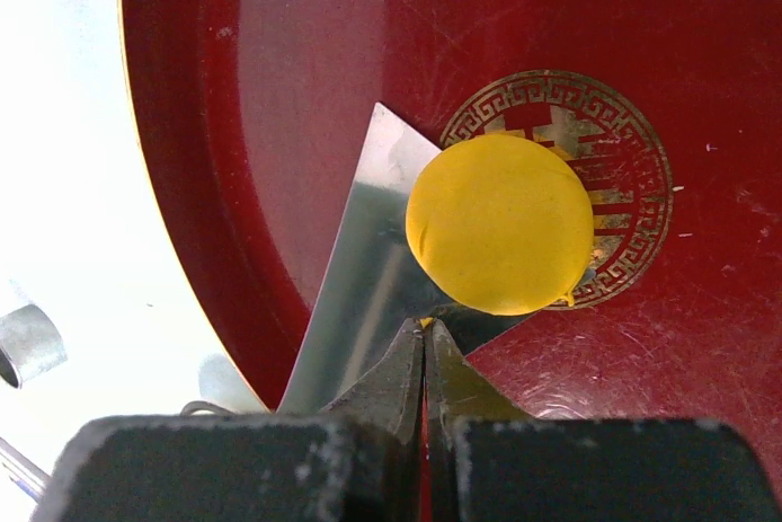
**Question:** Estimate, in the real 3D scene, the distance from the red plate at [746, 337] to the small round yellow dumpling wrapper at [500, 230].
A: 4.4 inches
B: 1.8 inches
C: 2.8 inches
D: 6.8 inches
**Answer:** C

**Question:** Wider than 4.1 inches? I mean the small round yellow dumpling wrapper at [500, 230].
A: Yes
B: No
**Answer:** B

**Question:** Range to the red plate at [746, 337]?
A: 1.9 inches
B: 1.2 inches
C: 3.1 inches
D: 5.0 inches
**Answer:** D

